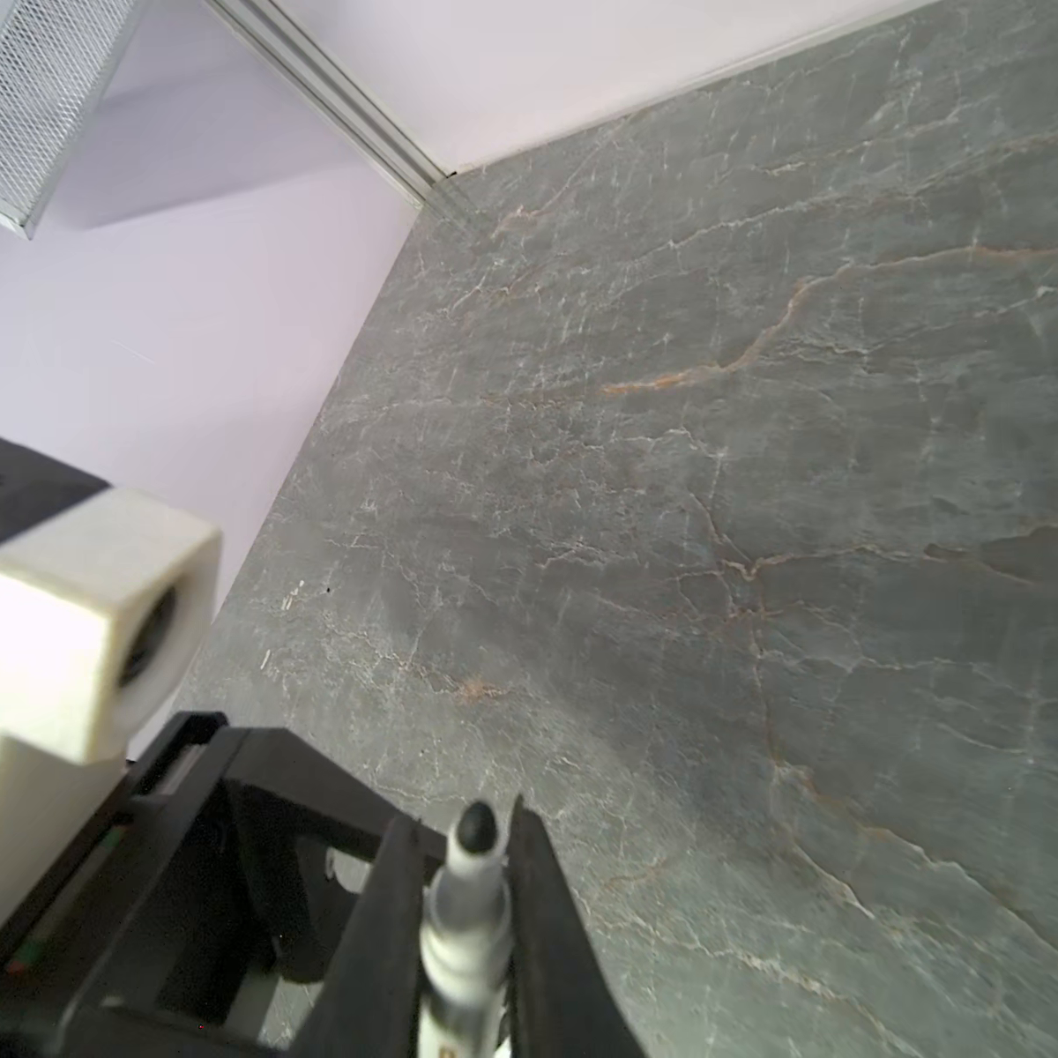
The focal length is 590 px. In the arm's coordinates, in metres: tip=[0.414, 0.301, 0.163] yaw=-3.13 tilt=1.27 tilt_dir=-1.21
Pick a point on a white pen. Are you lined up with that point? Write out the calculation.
White pen: pixel (461, 917)
Where the gripper would land if lowered vertically: (817, 909)
Error right in the image ≈ 0.012 m, ignoring height (the point only appears left of the landing spot because of the viewpoint)
Error up in the image ≈ -0.010 m
Image right, in the arm's axes = (cos(yaw), sin(yaw)) = (cos(-3.13), sin(-3.13)) = (-1.000, -0.012)
Image up, in the arm's axes = (-sin(yaw), cos(yaw)) = (0.012, -1.000)
Move = error right × image right + error up × image up = 0.012 × (-1.000, -0.012) + (-0.010) × (0.012, -1.000) = (-0.012, 0.010) m
Goal = tip + move = (0.414, 0.301) + (-0.012, 0.010) = (0.402, 0.311) m
Length of the move = √((-0.012)² + 0.010²) = 0.016 m
Lined up (within 0.02 m)? 0.016 < 0.02, so yes
